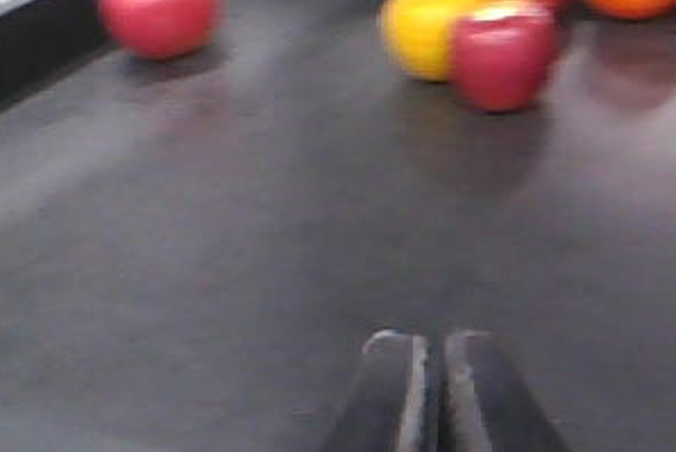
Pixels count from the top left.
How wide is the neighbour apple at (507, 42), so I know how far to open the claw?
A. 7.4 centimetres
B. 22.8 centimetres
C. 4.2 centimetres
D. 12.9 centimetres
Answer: A
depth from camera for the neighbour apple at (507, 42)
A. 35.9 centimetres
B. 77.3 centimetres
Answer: B
